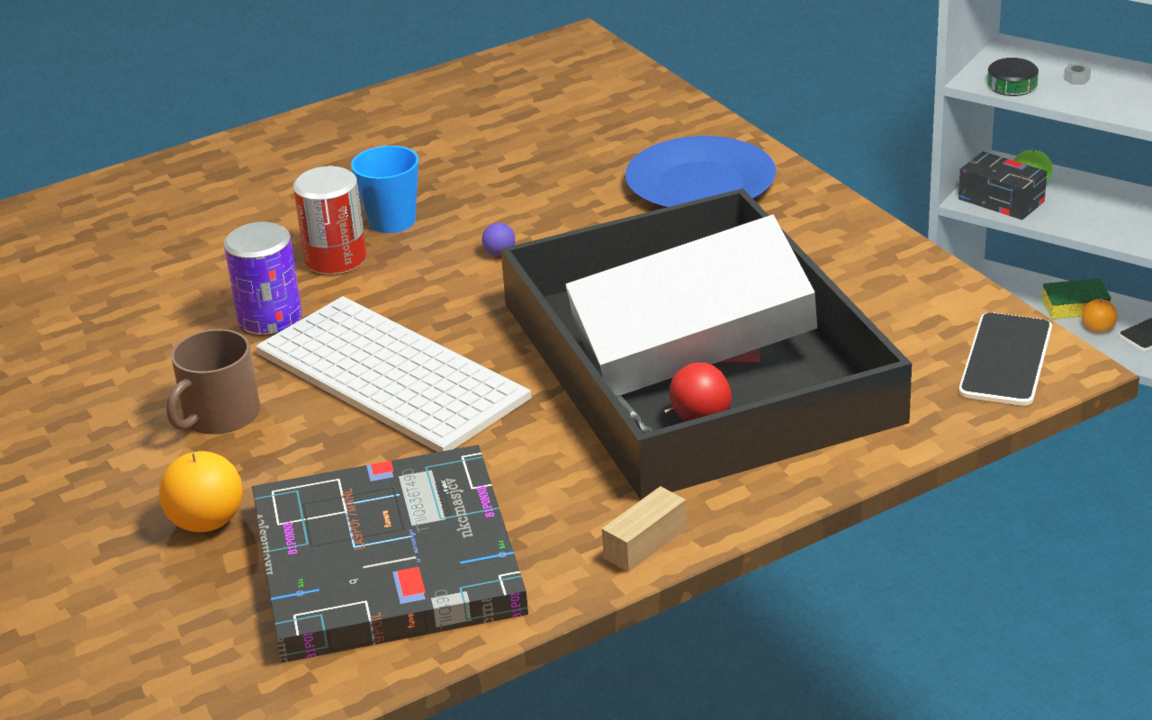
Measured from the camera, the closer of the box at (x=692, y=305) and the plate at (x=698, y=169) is the box.
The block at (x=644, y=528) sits 1.94 metres from the camera.
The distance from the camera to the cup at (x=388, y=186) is 2.45 metres.
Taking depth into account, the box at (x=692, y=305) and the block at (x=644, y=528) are 0.31 metres apart.
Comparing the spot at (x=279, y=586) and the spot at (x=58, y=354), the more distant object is the spot at (x=58, y=354).
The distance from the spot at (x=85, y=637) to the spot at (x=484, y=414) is 0.48 metres.
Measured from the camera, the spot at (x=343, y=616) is 1.87 metres away.
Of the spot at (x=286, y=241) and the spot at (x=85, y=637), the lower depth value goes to the spot at (x=85, y=637).
